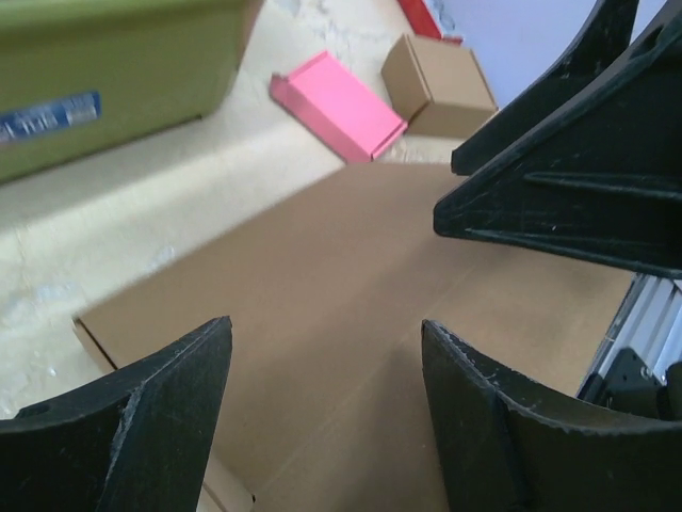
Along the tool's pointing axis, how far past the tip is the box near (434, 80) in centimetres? 39.7 cm
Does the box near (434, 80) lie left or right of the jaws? right
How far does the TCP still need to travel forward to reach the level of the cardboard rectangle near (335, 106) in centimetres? 34.2 cm
